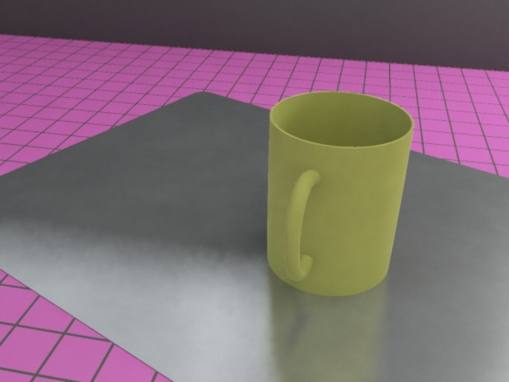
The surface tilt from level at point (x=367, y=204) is 90°.
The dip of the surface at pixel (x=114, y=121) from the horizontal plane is 1°.
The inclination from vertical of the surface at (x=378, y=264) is 1°.
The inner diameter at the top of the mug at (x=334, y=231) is 9.2 centimeters.
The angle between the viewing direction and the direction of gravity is 59°.
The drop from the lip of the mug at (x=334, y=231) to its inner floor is 10.8 centimeters.
